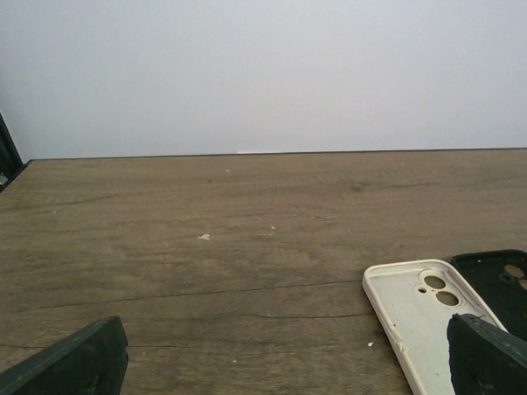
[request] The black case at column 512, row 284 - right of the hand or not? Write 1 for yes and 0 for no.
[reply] 1
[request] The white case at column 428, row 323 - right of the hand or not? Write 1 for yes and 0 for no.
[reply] 1
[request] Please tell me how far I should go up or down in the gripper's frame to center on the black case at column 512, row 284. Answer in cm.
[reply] down: 9.4cm
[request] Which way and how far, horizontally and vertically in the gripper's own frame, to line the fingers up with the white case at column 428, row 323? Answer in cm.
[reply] right: 10.0cm, down: 9.7cm
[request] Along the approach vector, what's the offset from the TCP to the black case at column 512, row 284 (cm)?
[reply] 15.0cm
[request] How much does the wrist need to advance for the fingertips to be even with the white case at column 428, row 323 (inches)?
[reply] 4.3in
